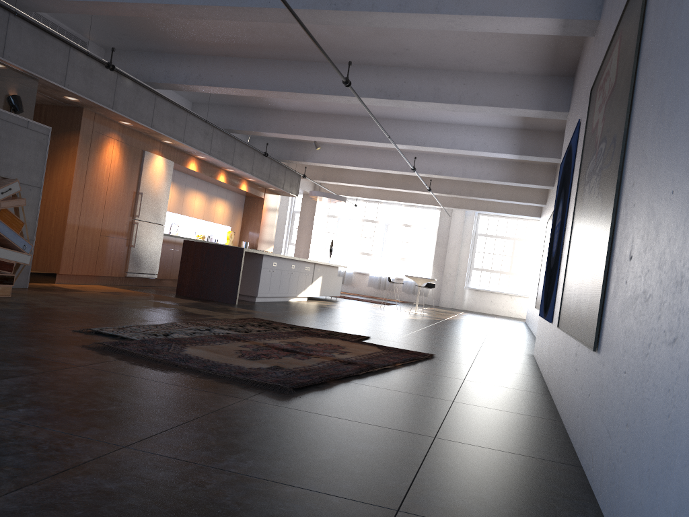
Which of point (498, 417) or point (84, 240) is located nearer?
point (498, 417)

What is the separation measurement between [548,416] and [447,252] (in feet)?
61.7

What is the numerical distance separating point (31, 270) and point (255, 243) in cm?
739

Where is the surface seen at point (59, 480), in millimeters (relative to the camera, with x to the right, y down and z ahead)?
(-1011, 680, 1942)

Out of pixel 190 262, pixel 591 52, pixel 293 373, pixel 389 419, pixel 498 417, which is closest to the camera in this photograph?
pixel 389 419

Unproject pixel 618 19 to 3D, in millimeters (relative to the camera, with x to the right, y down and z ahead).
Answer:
(1726, -1747, 4138)

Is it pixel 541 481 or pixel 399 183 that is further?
pixel 399 183

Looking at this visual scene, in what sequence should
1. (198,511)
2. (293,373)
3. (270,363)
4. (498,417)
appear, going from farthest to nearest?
(270,363), (293,373), (498,417), (198,511)

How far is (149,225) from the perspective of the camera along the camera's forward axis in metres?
11.0

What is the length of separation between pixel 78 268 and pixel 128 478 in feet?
27.4

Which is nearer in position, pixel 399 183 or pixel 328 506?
pixel 328 506

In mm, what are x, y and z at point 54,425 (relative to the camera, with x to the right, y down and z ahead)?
(-1317, 640, 2486)

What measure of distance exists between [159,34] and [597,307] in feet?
27.1

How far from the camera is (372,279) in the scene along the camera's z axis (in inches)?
920

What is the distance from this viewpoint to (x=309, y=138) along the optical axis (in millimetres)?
12482

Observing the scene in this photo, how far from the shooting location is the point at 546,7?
568 centimetres

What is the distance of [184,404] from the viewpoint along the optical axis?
123 inches

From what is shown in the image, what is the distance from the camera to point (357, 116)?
12.1 m

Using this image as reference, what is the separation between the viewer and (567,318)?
4.57m

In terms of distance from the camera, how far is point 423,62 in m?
8.63

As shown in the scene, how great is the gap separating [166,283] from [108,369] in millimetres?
8720

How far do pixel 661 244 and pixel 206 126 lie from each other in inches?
427

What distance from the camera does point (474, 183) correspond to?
17269 millimetres
